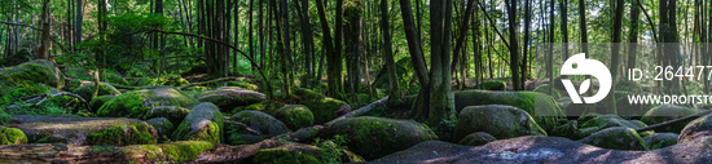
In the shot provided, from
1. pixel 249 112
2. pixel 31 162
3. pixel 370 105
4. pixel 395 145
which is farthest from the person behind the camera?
pixel 370 105

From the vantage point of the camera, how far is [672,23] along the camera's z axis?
12.9 meters

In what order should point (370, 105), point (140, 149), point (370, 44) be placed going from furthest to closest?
1. point (370, 44)
2. point (370, 105)
3. point (140, 149)

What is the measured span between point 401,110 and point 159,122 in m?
5.81

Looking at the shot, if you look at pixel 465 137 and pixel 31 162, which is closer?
pixel 31 162

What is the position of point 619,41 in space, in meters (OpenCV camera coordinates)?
(6.15, -0.94, 10.87)

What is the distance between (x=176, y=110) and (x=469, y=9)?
5.44 metres

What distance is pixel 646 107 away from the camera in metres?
13.9

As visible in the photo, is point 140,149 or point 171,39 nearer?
point 140,149

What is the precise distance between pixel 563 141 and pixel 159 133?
532 centimetres

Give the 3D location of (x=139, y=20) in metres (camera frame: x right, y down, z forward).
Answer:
(-4.21, -1.21, 8.47)

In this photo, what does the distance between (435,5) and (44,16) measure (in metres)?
9.68

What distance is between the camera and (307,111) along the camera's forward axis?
29.8 ft

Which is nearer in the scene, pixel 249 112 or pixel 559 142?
pixel 559 142

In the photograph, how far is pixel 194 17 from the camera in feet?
111

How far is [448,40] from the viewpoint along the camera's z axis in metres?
8.29

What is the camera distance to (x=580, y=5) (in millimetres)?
11879

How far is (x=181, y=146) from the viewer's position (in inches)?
170

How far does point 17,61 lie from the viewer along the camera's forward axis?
13648 millimetres

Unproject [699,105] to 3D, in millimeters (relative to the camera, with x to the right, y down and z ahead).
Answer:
(12453, 851, 17019)

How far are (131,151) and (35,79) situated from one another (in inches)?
297

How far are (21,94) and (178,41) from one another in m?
14.5

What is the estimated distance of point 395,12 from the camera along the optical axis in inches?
698
